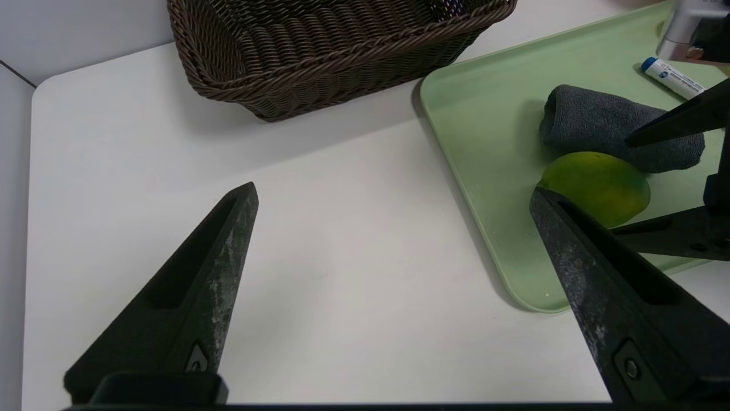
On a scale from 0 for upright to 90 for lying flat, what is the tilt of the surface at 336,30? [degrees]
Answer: 88
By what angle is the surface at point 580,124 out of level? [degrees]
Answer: 18
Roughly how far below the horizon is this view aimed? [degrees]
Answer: 68
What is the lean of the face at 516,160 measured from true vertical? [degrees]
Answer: 90
